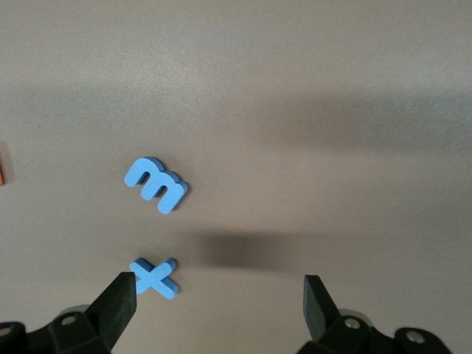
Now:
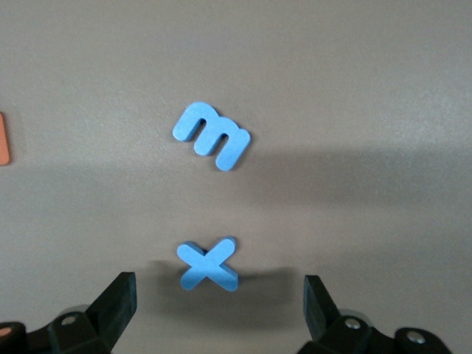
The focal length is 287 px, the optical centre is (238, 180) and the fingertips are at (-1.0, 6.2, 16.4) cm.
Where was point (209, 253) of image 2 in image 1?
[153, 271]
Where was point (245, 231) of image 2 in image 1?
[183, 255]
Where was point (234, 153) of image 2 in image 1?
[171, 201]
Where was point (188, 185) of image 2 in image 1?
[137, 219]
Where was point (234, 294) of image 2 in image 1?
[171, 301]
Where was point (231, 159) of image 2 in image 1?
[169, 206]
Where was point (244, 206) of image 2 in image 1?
[182, 238]
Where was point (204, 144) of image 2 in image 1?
[148, 192]
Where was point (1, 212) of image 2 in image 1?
[0, 220]
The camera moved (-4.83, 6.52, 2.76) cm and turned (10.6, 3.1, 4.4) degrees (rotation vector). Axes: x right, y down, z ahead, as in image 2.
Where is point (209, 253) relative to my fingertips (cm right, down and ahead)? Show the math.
Match in image 1: (153, 271)
Lens distortion: small
With the camera's turn undone = (153, 271) rotated by (-10.6, -3.1, -4.4) degrees = (138, 344)
Shift in y = 344 - 253 = 91 px
Pixels from centre = 344 - 180 = 164 px
Depth = (focal length × move down - pixels from centre × move ahead) / shift = (287 × 6.52 - 164 × 2.76) / 91 = (1871.24 - 452.64) / 91 = 1418.6 / 91 = 15.6 cm
Right of the camera = (x - centre x) × depth / focal length = (209 - 238) × 15.6 / 287 = -1.6 cm
Down from the camera = (y - centre y) × depth / focal length = (253 - 180) × 15.6 / 287 = 4.0 cm
From the fingertips = (right, down, depth) - fingertips = (-1.6, 4.0, 15.6) - (-1.0, 6.2, 16.4) = (-0.6, -2.2, -0.8) cm
If I closed now, would that point be between the fingertips? no
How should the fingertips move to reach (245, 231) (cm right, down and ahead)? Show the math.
Match in image 1: (183, 255)
Lens distortion: small
With the camera's turn undone = (183, 255) rotated by (-10.6, -3.1, -4.4) degrees = (171, 322)
Shift in y = 322 - 231 = 91 px
Pixels from centre = 322 - 180 = 142 px
Depth = (focal length × move down - pixels from centre × move ahead) / shift = (287 × 6.52 - 142 × 2.76) / 91 = (1871.24 - 391.92) / 91 = 1479.32 / 91 = 16.3 cm
Right of the camera = (x - centre x) × depth / focal length = (245 - 238) × 16.3 / 287 = 0.4 cm
Down from the camera = (y - centre y) × depth / focal length = (231 - 180) × 16.3 / 287 = 2.9 cm
From the fingertips = (right, down, depth) - fingertips = (0.4, 2.9, 16.3) - (-1.0, 6.2, 16.4) = (1.4, -3.3, -0.1) cm
If I closed now, would that point be between the fingertips? no
